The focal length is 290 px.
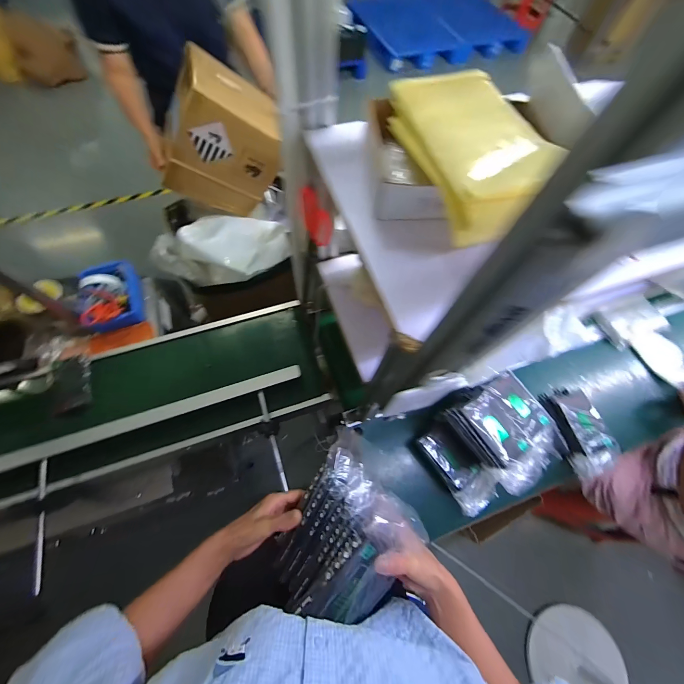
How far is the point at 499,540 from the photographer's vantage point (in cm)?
171.2

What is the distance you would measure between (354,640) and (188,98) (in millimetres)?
1133

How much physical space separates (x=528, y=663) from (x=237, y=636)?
4.637 feet

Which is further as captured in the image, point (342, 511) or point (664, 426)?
point (664, 426)

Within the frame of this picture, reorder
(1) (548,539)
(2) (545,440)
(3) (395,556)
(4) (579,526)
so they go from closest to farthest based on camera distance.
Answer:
(3) (395,556), (2) (545,440), (4) (579,526), (1) (548,539)

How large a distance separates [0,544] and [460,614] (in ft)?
2.916

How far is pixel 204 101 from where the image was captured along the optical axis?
30.71 inches

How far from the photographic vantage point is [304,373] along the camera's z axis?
0.730 m

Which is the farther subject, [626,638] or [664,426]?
[626,638]

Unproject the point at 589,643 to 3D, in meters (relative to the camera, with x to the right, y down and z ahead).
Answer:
(0.901, 1.101, 1.073)

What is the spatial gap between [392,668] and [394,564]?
0.097 m

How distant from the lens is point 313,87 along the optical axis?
16.19 inches

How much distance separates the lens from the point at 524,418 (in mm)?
608

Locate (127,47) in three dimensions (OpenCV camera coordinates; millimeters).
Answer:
(-650, -892, 892)

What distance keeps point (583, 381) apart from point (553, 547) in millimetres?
1232

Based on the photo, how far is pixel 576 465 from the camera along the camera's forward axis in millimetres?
704

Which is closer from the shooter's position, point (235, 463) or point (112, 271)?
point (112, 271)

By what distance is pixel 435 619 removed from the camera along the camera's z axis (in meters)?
0.378

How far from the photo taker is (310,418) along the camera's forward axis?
1274 millimetres

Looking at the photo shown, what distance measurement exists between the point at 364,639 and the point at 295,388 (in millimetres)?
486

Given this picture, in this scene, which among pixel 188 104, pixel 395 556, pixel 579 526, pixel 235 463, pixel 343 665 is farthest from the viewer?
pixel 579 526

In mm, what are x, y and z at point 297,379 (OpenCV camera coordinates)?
(-108, 93, 721)

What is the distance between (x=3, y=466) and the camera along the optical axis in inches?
22.56
